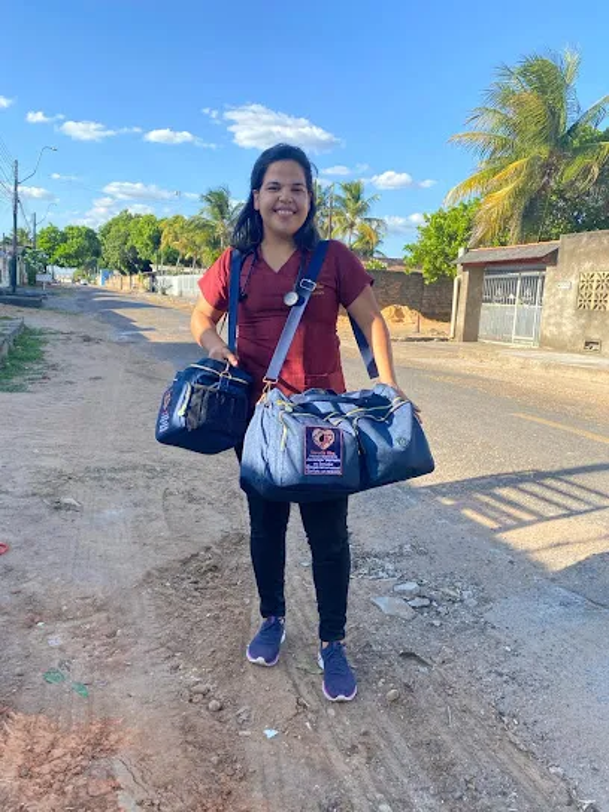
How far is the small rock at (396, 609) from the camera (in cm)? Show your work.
Opposite edges: (371, 601), (414, 612)
Real span ≈ 19.7 cm
Span in pixels = √((414 − 371)² + (612 − 601)²) = 44 px
Focal length ≈ 660 px
Distance = focal length × real span / span in pixels = 660 × 19.7 / 44 = 295.5 cm
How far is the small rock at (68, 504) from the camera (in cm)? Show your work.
Opposite edges: (55, 503), (81, 505)
Real span ≈ 15.8 cm
Span in pixels = √((81 − 55)² + (505 − 503)²) = 26 px
Distance = focal length × real span / span in pixels = 660 × 15.8 / 26 = 401.1 cm
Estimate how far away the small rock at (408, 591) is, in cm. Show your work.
Opposite edges: (393, 589), (420, 589)
Real span ≈ 12.7 cm
Span in pixels = 420 − 393 = 27 px
Distance = focal length × real span / span in pixels = 660 × 12.7 / 27 = 310.4 cm
